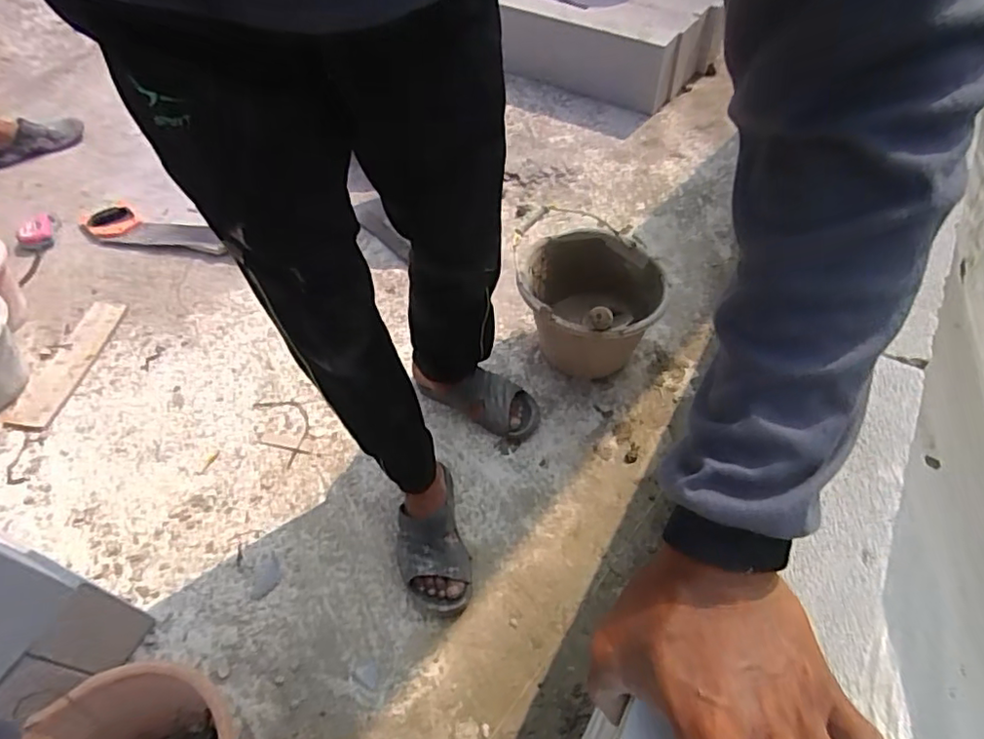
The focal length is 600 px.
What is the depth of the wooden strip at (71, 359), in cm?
124.4
